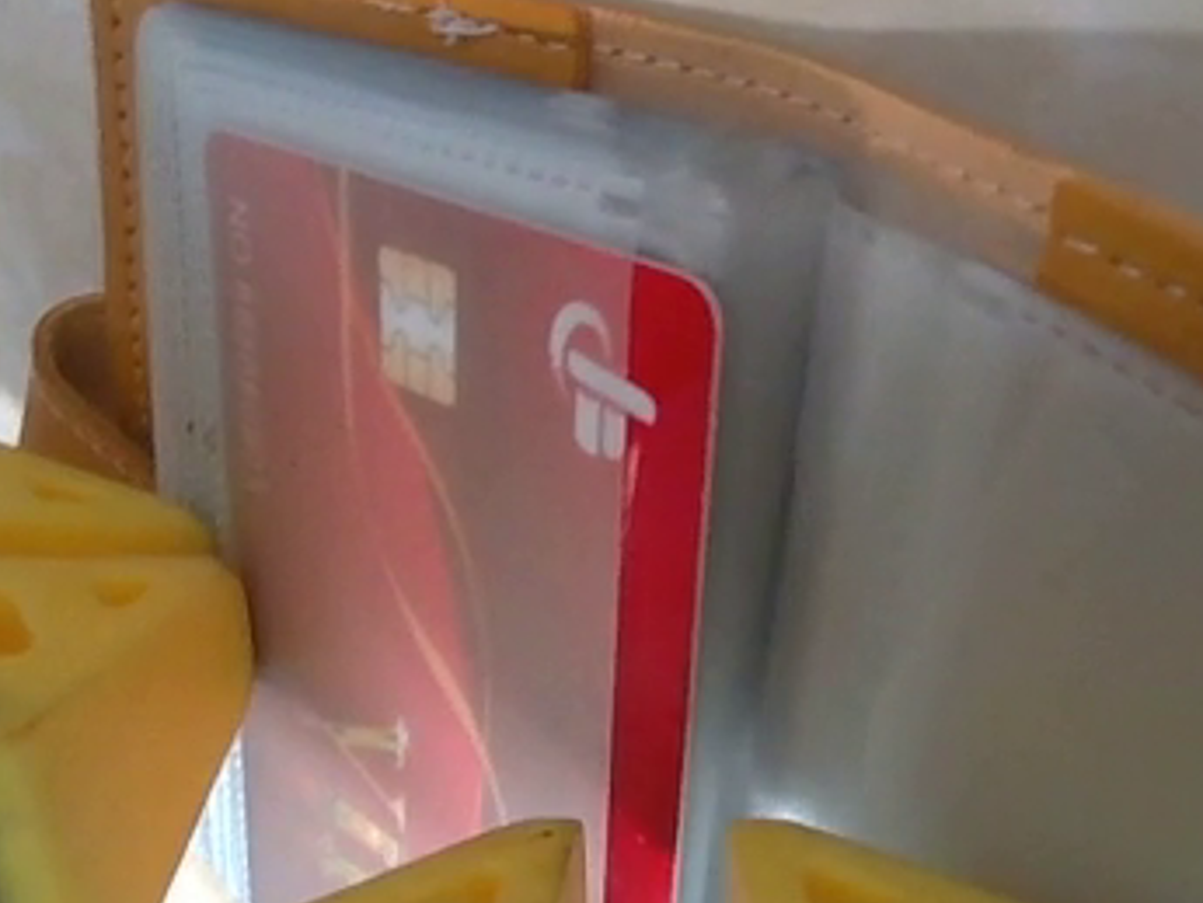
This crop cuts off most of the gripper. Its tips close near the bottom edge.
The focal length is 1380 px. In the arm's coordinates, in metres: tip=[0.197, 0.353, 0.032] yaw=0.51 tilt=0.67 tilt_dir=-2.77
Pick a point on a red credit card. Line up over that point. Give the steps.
Red credit card: at (465, 395)
Where the gripper would land: (702, 844)
Gap right in the image ≈ -0.022 m
Gap up in the image ≈ 0.028 m
Image right, in the arm's axes = (cos(yaw), sin(yaw)) = (cos(0.51), sin(0.51)) = (0.873, 0.488)
Image up, in the arm's axes = (-sin(yaw), cos(yaw)) = (-0.488, 0.873)
Move = gap right * image right + gap up * image up = -0.022 * (0.873, 0.488) + 0.028 * (-0.488, 0.873) = (-0.033, 0.014) m
Target = tip + move = (0.197, 0.353) + (-0.033, 0.014) = (0.164, 0.367) m
Distance to move = sqrt((-0.033)^2 + 0.014^2) = 0.036 m
Lined up before moving (within 0.02 m)? 0.036 >= 0.02, so no
